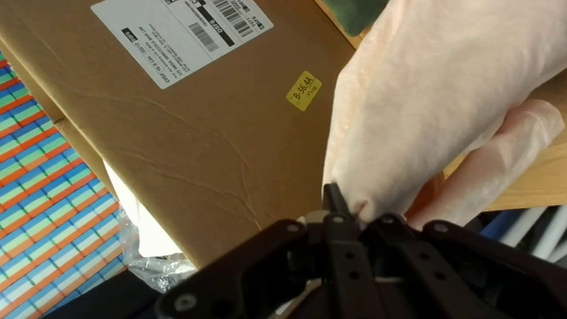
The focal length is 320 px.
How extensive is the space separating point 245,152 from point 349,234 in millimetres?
206

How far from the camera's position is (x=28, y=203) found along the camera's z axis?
25.06 inches

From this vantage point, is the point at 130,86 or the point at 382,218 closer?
the point at 382,218

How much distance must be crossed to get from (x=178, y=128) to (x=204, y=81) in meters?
0.057

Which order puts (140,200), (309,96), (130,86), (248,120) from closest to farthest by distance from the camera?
(140,200), (130,86), (248,120), (309,96)

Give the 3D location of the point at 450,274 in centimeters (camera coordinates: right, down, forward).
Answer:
(4.5, 3.1, 8.9)

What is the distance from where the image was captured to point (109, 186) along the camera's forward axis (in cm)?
48.3

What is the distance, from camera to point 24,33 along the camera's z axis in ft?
0.887

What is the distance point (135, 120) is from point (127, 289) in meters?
0.436

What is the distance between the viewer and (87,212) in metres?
0.679

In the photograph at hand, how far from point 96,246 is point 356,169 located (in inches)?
27.47

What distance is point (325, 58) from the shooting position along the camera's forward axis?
0.386 m

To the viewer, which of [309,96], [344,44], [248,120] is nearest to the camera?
[248,120]

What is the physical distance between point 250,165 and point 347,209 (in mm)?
173

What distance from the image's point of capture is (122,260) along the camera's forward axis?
0.693 meters

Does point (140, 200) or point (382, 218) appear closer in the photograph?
point (382, 218)

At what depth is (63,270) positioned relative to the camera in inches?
25.26

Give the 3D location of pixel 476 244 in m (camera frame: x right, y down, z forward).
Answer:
(0.064, 0.028, 0.109)

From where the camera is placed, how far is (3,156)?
63.3cm

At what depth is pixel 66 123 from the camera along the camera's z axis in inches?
17.72

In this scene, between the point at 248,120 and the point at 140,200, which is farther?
the point at 248,120

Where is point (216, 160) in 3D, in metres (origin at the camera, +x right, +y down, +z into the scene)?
(-0.063, -0.001, 0.296)

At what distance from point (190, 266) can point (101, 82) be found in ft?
0.834
